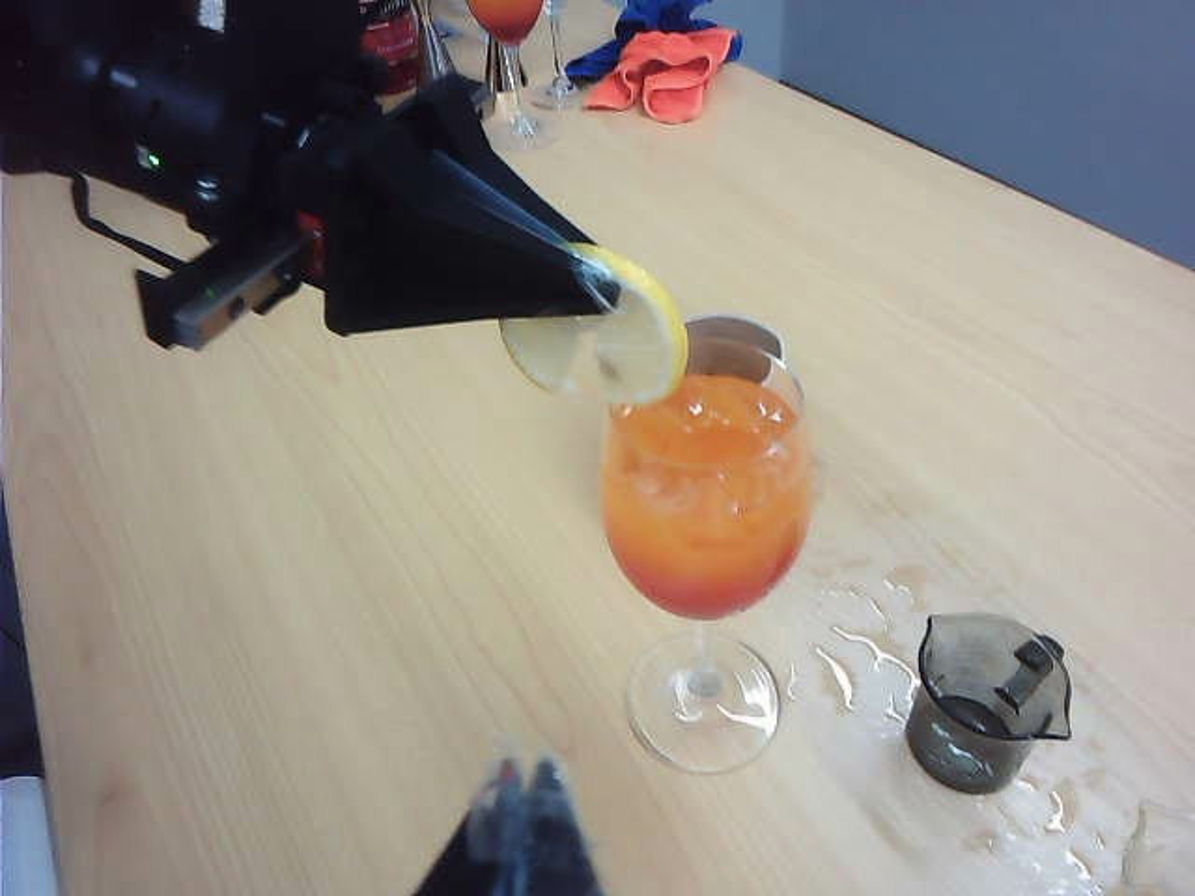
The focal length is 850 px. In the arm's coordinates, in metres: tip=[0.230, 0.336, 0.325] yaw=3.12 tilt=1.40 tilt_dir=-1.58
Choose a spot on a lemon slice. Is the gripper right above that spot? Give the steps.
Lemon slice: at (641, 344)
Spot straight below the gripper: below the picture
Gap right in the picture ≈ 0.011 m
Gap up in the picture ≈ 0.169 m
Picture right, in the arm's axes = (cos(yaw), sin(yaw)) = (cos(3.12), sin(3.12)) = (-1.000, 0.022)
Picture up, in the arm's axes = (-sin(yaw), cos(yaw)) = (-0.022, -1.000)
Move = gap right × picture right + gap up × picture up = 0.011 × (-1.000, 0.022) + 0.169 × (-0.022, -1.000) = (-0.015, -0.169) m
Target = tip + move = (0.230, 0.336) + (-0.015, -0.169) = (0.215, 0.167) m
Distance to move = √((-0.015)² + (-0.169)²) = 0.170 m
Lined up (within 0.02 m)? 0.170 ≥ 0.02, so no
